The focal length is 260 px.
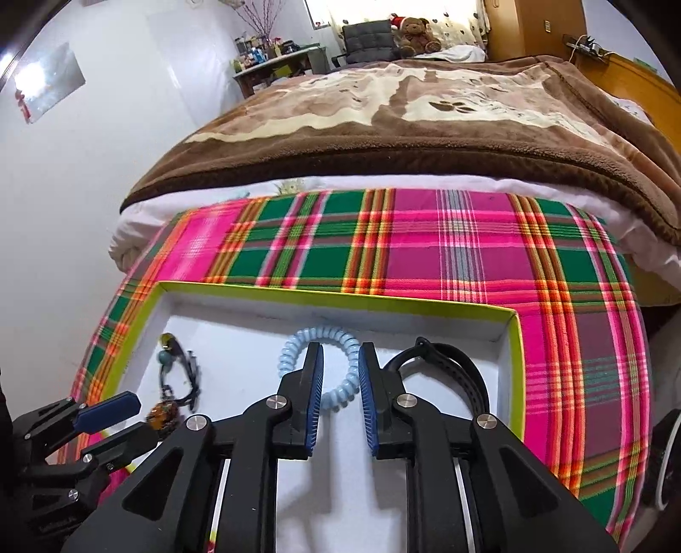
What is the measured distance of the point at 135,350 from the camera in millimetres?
176

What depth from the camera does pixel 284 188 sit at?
1.269 ft

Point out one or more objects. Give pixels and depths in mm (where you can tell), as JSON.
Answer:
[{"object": "teal bead", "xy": [166, 360], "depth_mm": 173}, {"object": "black band", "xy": [447, 362]}, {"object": "pale blue coil hair tie", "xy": [298, 338]}]

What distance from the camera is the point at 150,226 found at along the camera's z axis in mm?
470

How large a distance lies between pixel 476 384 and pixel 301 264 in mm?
155

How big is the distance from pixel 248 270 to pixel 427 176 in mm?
257

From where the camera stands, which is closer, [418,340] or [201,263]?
[418,340]

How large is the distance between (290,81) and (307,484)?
1702mm

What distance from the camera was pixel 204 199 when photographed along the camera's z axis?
440 millimetres

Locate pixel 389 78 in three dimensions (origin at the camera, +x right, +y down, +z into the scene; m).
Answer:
(0.213, -0.867, 0.824)

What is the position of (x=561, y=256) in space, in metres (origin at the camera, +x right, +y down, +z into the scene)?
(0.173, -0.023, 0.148)

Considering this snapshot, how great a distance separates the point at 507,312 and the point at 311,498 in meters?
0.143

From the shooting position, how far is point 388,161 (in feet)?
1.080

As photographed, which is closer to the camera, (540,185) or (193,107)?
(540,185)

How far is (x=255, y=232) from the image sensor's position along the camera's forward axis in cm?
25.2

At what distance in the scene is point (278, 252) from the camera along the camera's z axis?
0.739 feet

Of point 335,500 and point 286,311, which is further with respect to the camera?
point 286,311

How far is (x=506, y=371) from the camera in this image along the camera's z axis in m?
0.110
